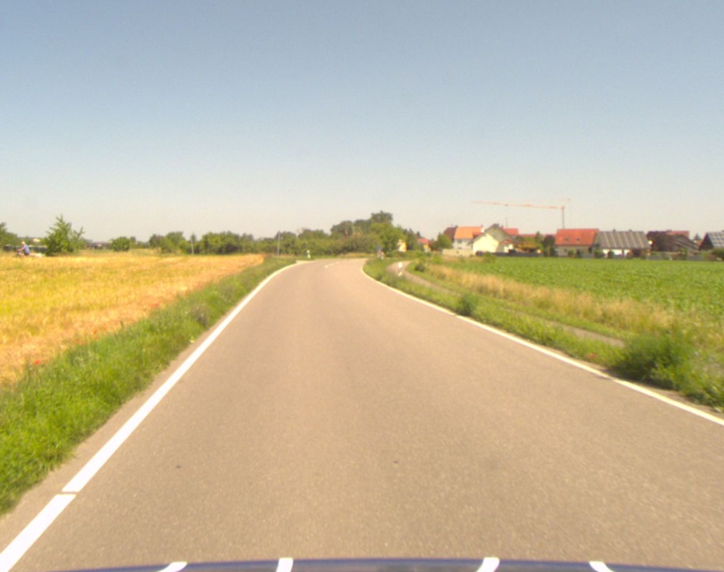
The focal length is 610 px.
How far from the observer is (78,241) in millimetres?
57220

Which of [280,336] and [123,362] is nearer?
[123,362]

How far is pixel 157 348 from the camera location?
854 cm

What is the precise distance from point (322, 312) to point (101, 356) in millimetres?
8549

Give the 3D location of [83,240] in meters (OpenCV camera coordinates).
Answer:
(-28.39, -4.48, 57.63)

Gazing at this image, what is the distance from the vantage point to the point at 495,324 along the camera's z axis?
43.9 ft

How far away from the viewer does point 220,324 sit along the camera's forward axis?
13.1 metres

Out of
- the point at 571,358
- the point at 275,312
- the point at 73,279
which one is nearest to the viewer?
the point at 571,358

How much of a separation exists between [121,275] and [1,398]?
28.7 m

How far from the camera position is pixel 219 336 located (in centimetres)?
1138

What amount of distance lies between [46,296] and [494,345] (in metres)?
17.9

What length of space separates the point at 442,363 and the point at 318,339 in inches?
107

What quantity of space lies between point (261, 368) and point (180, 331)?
2101 mm

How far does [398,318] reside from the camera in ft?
49.2

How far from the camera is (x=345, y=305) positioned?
17802mm

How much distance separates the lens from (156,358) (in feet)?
25.9

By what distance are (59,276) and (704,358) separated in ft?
92.1

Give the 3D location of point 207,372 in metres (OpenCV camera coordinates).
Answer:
(-2.17, 1.18, 8.12)

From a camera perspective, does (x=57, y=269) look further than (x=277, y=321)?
Yes

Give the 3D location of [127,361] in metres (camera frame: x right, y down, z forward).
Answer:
(-3.14, 0.99, 7.68)

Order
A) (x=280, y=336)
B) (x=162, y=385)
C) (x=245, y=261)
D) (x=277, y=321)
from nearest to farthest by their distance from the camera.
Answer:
(x=162, y=385) < (x=280, y=336) < (x=277, y=321) < (x=245, y=261)

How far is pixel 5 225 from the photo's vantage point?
64.4 meters
